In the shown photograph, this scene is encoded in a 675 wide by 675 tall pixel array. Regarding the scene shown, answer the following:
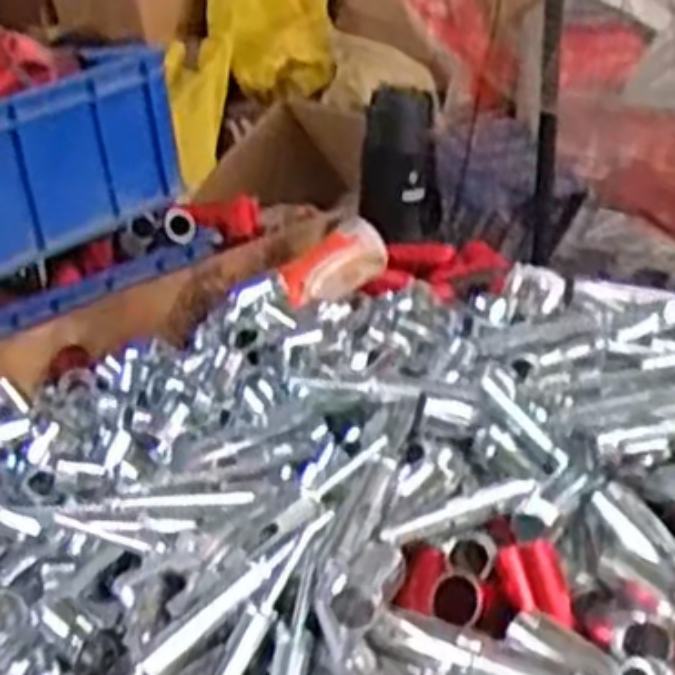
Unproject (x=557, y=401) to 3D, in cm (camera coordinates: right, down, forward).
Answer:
(12.5, 3.7, 66.5)

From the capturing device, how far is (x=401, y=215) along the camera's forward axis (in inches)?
54.55

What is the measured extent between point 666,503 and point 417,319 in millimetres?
310

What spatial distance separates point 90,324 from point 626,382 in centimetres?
54.9

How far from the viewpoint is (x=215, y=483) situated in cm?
71.3

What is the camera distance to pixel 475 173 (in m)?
2.507

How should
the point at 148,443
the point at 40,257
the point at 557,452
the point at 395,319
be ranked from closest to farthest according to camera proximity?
the point at 557,452
the point at 148,443
the point at 395,319
the point at 40,257

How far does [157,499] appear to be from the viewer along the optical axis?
67.1 cm

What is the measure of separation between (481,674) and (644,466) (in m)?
0.182

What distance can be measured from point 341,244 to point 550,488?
1.944 ft

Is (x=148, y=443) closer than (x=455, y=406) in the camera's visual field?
No

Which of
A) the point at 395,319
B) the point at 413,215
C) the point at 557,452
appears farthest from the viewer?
the point at 413,215

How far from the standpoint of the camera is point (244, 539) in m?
0.632

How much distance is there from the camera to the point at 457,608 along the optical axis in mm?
593

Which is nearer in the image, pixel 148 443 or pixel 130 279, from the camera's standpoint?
pixel 148 443

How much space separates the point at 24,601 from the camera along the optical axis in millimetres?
653

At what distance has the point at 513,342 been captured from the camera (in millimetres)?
839

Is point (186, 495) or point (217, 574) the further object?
point (186, 495)

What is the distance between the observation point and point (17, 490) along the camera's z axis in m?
0.808

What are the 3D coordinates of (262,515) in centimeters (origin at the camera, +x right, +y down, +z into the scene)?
(-4.3, 10.2, 65.0)

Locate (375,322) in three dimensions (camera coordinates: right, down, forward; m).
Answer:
(0.029, -0.011, 0.901)

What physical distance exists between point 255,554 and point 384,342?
0.941 ft

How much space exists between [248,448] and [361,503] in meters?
0.164
